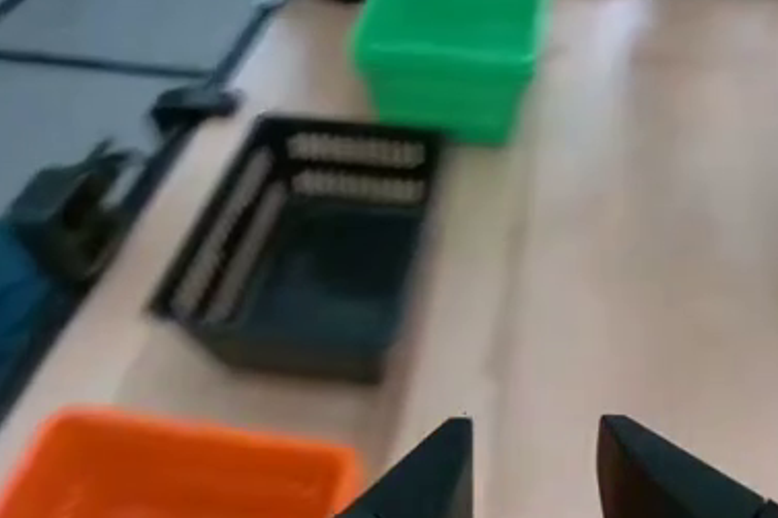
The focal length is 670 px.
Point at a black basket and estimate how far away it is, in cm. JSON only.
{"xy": [285, 285], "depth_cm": 36.7}
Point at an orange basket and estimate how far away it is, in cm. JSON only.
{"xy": [147, 498], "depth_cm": 26.7}
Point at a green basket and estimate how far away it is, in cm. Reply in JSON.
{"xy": [455, 15], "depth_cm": 50.5}
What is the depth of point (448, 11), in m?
0.504
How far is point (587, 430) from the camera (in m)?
0.312
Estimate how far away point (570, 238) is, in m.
0.394
